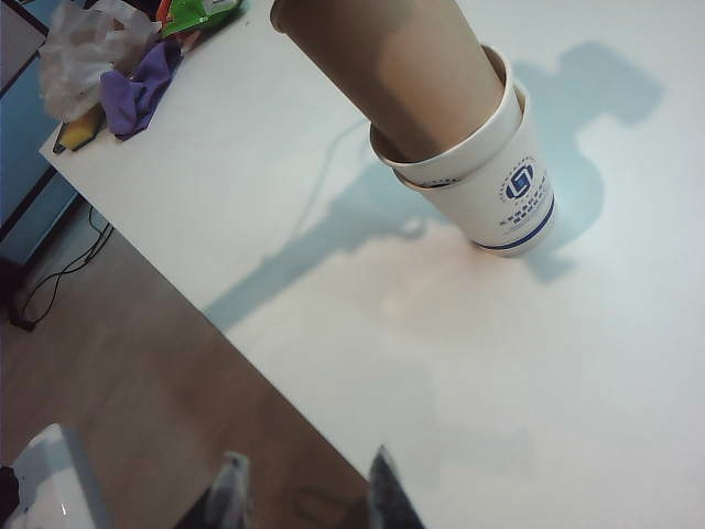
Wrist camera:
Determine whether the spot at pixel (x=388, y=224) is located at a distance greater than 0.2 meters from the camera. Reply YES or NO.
YES
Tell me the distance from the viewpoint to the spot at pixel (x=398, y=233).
0.366 meters
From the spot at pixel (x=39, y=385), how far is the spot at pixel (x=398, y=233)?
2.337 meters
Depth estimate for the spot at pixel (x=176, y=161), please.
0.650 meters
